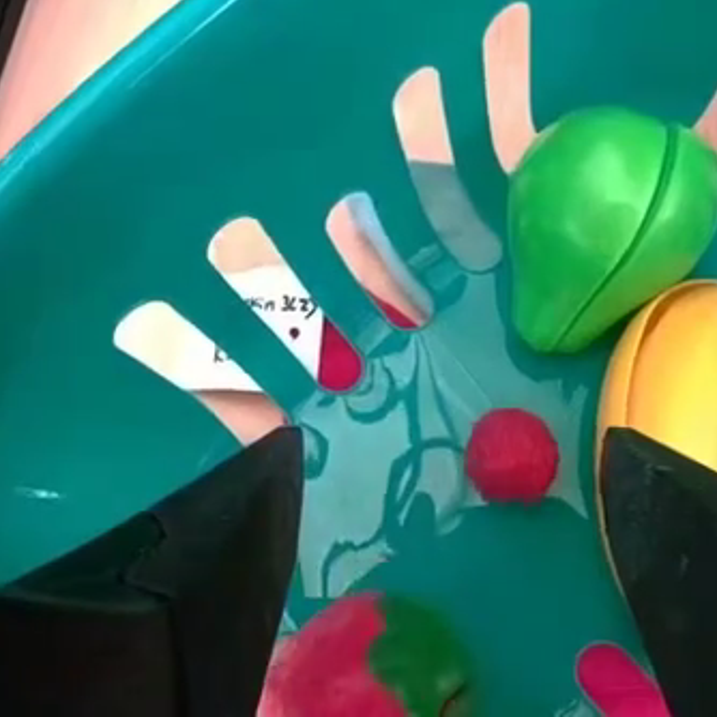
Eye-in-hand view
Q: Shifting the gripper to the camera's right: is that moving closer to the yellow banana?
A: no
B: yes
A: B
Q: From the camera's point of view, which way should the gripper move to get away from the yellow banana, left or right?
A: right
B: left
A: B
